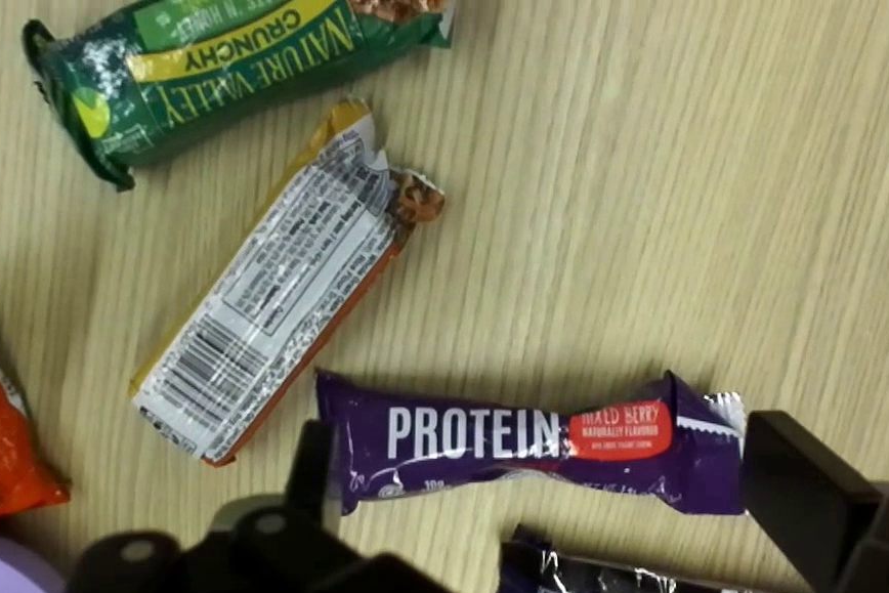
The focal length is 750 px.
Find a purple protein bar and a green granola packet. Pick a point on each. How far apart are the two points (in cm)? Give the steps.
Purple protein bar: pixel (419, 443), depth ~ 24.6 cm
Green granola packet: pixel (177, 65), depth ~ 21.5 cm
Offset in the image plane ~ 13.2 cm
Depth offset = 24.6 - 21.5 = 3.1 cm
Straight-line distance = sqrt(offset in the image plane**2 + depth offset**2) = sqrt(13.2**2 + 3.1**2) = 13.6 cm
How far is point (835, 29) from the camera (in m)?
0.238
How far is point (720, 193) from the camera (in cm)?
25.2
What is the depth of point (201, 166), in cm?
24.7
